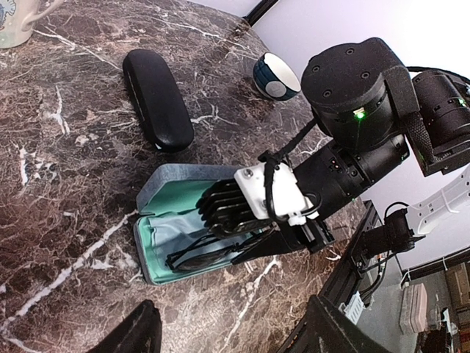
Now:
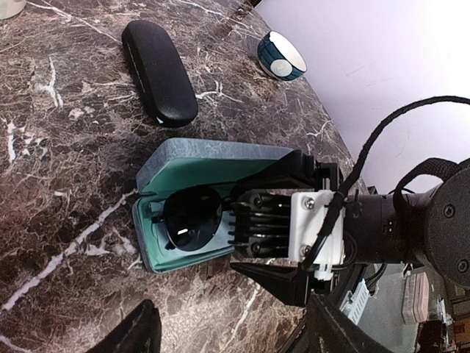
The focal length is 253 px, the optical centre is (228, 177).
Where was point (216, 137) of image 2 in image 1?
[211, 159]
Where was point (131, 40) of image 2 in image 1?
[131, 70]
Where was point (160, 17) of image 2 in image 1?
[159, 42]
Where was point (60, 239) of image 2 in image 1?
[69, 254]
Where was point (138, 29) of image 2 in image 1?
[137, 59]
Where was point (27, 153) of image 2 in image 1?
[38, 176]
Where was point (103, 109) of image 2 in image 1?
[106, 135]
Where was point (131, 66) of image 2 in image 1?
[132, 94]
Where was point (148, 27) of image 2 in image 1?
[147, 56]
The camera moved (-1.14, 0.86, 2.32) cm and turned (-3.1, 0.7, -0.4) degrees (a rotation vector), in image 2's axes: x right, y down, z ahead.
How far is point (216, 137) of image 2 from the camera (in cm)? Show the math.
Same point in image 1: (211, 159)
Lens distortion: small
Without the rotation = (211, 159) rotated by (3.1, -0.7, 0.4) degrees = (208, 145)
Disparity in x = 208 - 216 = -8 px, too small to triangulate
Estimated depth ≈ 32.0 cm
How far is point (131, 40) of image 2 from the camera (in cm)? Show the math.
Same point in image 1: (131, 70)
Lens distortion: too large to triangulate
Estimated depth ≈ 24.9 cm
